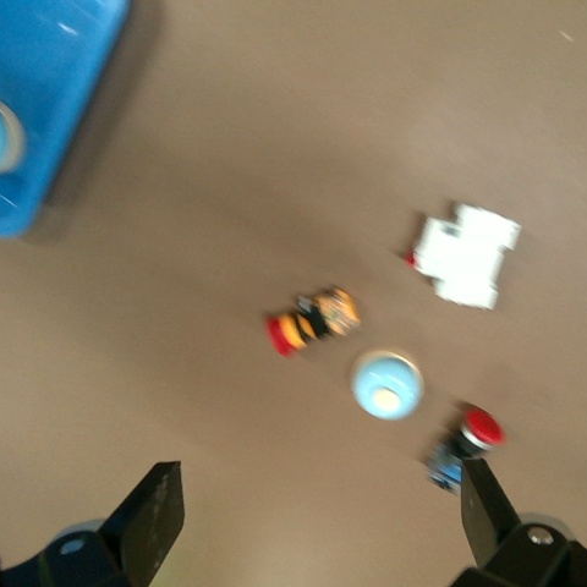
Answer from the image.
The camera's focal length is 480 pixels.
The remaining forward travel before the fingers are even with the red push button seen at [466, 446] is 26 centimetres.
